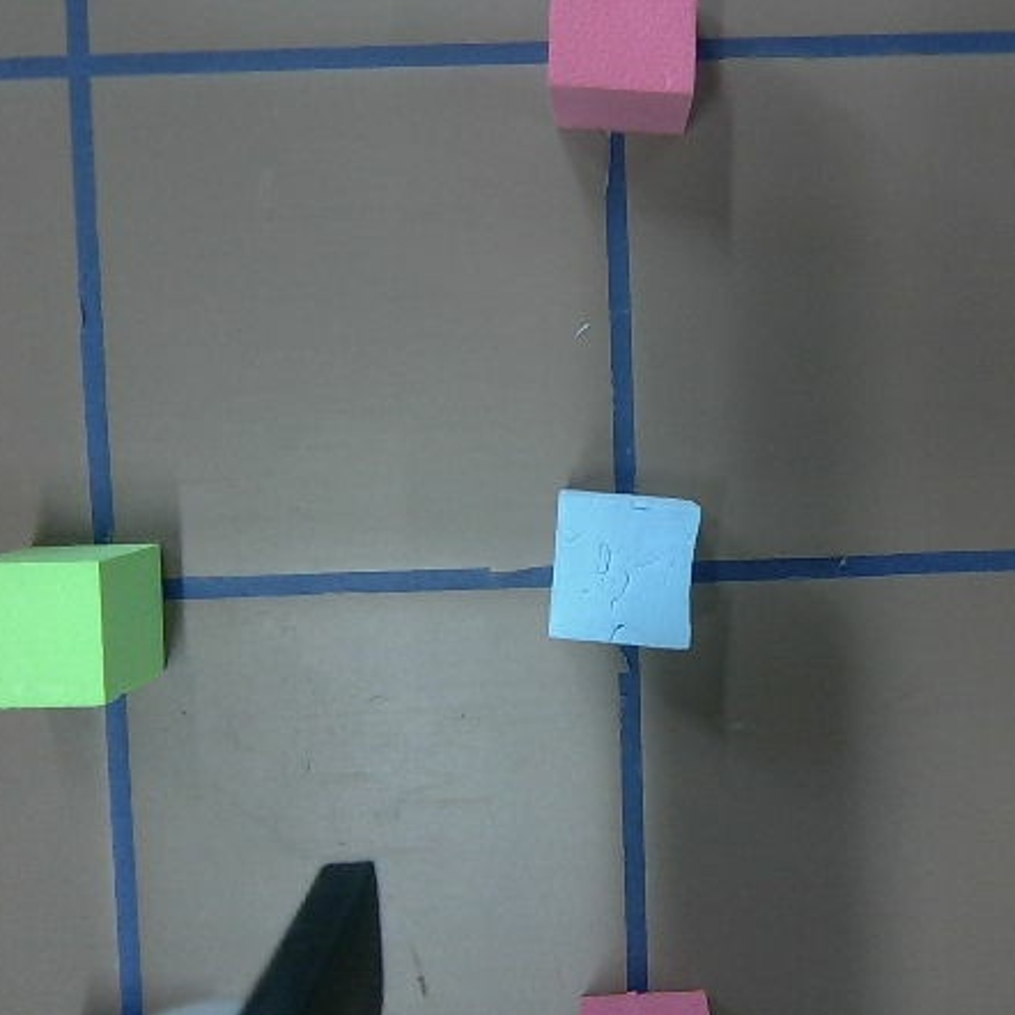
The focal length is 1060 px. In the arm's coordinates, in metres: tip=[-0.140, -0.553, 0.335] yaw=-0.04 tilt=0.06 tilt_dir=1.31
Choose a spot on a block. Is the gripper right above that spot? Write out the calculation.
Block: at (60, 625)
Going straight down, the gripper lands at: (636, 596)
Error right in the image ≈ -0.245 m
Error up in the image ≈ -0.010 m
Image right, in the arm's axes = (cos(yaw), sin(yaw)) = (cos(-0.04), sin(-0.04)) = (0.999, -0.040)
Image up, in the arm's axes = (-sin(yaw), cos(yaw)) = (0.040, 0.999)
Move = error right * image right + error up * image up = -0.245 * (0.999, -0.040) + (-0.010) * (0.040, 0.999) = (-0.245, 0.000) m
Target = tip + move = (-0.140, -0.553) + (-0.245, 0.000) = (-0.385, -0.553) m
Distance to move = sqrt((-0.245)^2 + 0.000^2) = 0.245 m
Lined up (within 0.02 m)? 0.245 >= 0.02, so no
